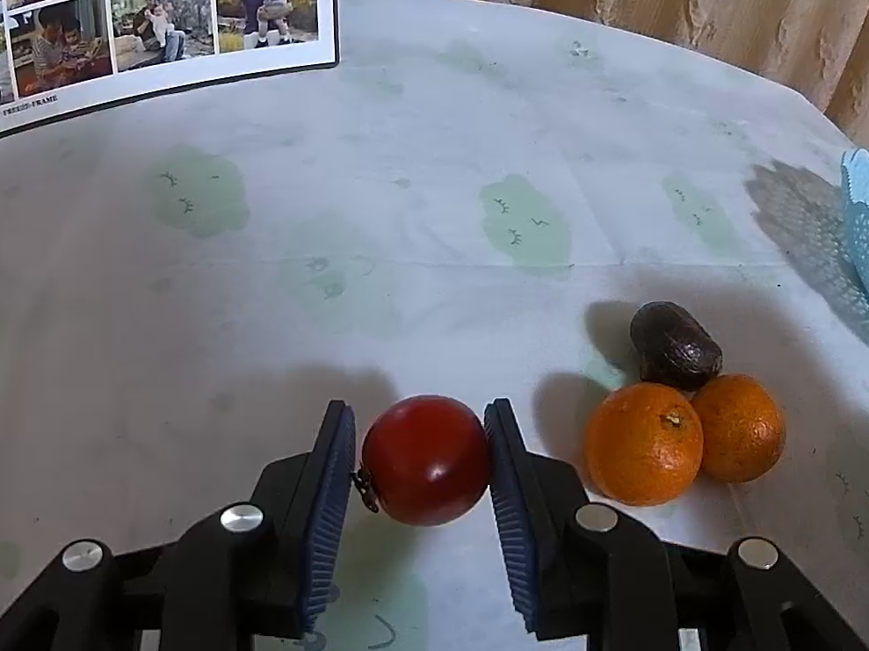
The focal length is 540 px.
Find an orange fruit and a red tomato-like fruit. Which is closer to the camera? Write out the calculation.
Orange fruit: pixel (641, 449), depth ~ 14.0 cm
Red tomato-like fruit: pixel (426, 449), depth ~ 10.6 cm
Depths: 10.6 < 14.0
Closer: red tomato-like fruit
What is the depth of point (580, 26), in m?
0.438
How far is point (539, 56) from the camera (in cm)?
40.6
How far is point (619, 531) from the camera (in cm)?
7.4
